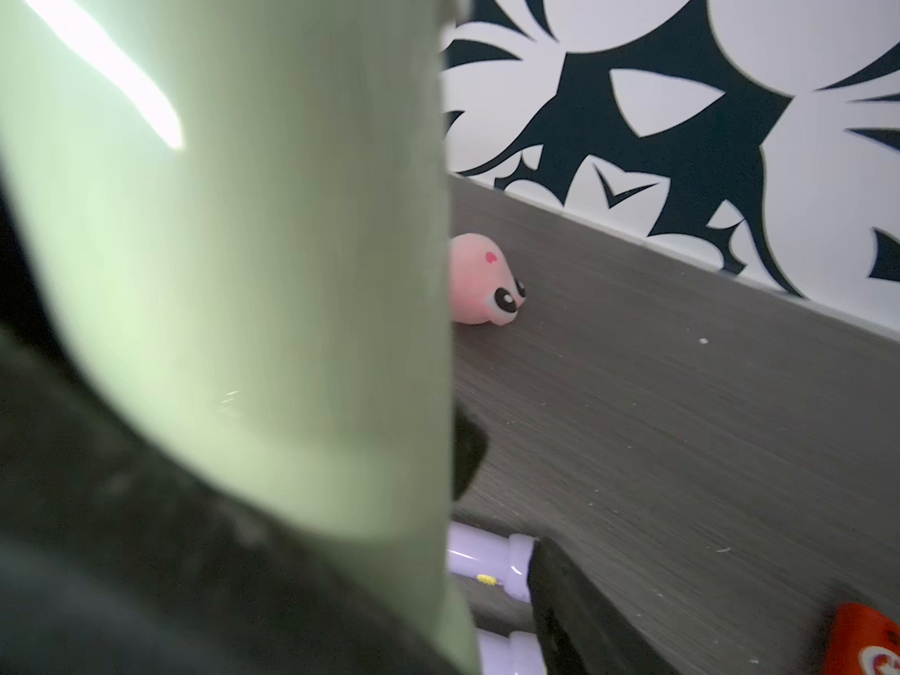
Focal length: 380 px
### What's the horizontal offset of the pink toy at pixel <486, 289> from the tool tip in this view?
Roughly 8 cm to the right for the pink toy at pixel <486, 289>.

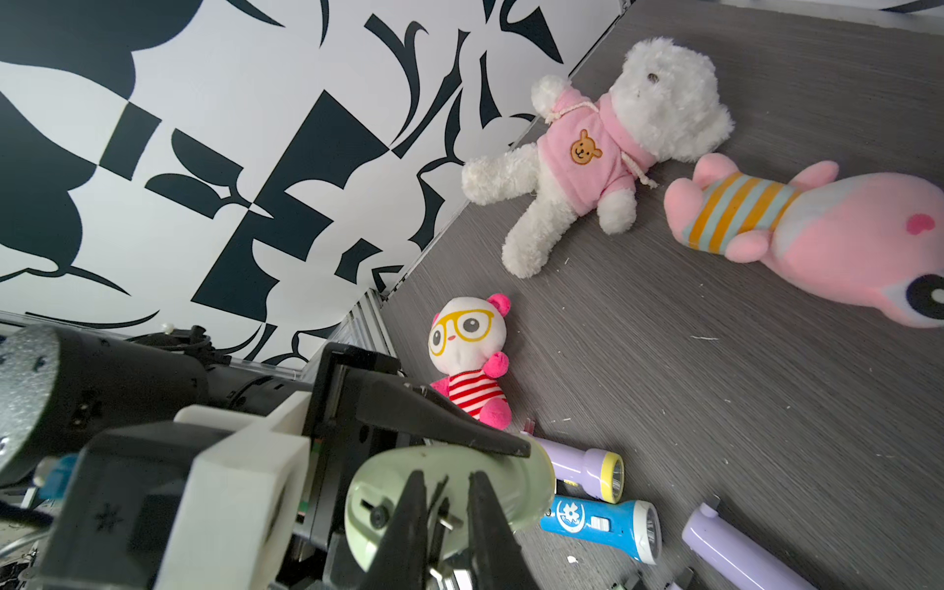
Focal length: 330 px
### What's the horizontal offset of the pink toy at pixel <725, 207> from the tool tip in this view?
Roughly 26 cm to the right for the pink toy at pixel <725, 207>.

